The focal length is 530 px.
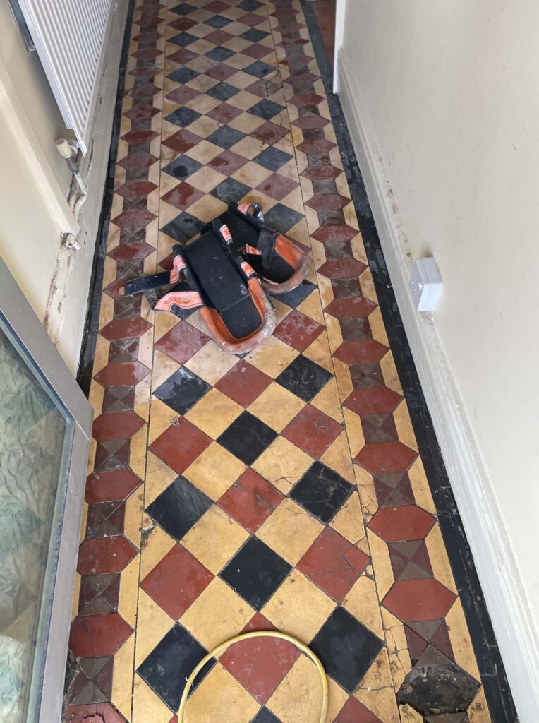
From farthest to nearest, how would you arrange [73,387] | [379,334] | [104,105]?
[104,105]
[379,334]
[73,387]

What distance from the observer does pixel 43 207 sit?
5.67 ft

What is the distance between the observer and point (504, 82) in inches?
41.5

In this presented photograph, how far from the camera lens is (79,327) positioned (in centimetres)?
187

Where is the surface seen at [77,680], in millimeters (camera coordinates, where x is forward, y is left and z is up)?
(1309, 474, -785)

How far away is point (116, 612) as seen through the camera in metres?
1.39

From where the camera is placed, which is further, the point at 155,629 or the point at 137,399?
the point at 137,399

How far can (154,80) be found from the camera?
9.52 feet

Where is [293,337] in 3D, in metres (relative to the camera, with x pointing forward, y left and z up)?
(1.86, -0.09, 0.09)

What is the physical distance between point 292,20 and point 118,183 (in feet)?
5.67

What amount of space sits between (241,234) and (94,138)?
2.77 ft

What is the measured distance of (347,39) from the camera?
2.45 meters

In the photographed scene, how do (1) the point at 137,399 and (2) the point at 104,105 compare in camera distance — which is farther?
(2) the point at 104,105

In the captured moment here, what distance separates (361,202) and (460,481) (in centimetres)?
128

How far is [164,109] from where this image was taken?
2.72m

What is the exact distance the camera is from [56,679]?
1.23m

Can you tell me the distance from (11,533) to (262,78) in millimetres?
2576

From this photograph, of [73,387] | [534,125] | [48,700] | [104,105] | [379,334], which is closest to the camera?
[534,125]

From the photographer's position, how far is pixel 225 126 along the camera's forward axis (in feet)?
8.50

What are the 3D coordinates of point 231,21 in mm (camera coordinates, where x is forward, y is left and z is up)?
(3268, 232, 2091)

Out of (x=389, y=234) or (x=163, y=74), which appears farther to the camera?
(x=163, y=74)

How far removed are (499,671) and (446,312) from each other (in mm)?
911

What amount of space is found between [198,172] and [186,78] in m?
0.85
